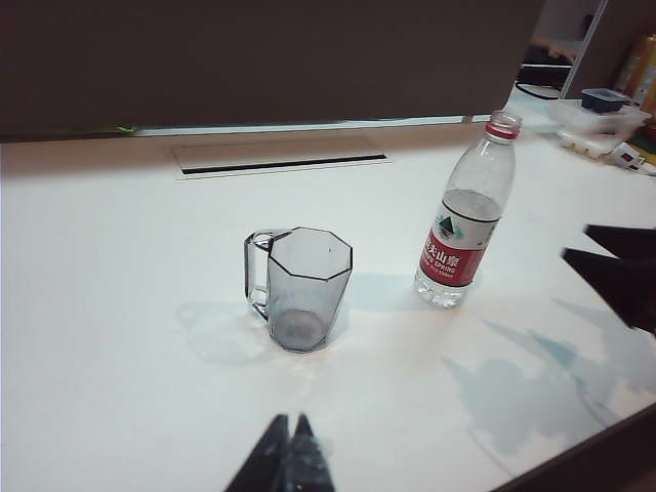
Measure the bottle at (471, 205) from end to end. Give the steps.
Physical size ≈ 22.9 cm
Endpoints: (434, 305), (506, 113)
Size in the image = √((506 − 434)² + (305 − 113)²) = 205 px
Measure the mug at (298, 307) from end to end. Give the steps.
Physical size ≈ 12.3 cm
Endpoints: (298, 228), (298, 351)
Size in the image = 351 − 228 = 123 px
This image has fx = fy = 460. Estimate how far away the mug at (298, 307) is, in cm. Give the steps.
Distance from the camera = focal length × physical size / size in the image = 460 × 12.3 / 123 = 46.0 cm
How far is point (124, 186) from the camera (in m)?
0.667
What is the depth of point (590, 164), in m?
1.029
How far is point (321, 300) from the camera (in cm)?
42.6
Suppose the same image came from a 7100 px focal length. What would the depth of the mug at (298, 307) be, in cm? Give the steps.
Distance from the camera = focal length × physical size / size in the image = 7100 × 12.3 / 123 = 710.0 cm
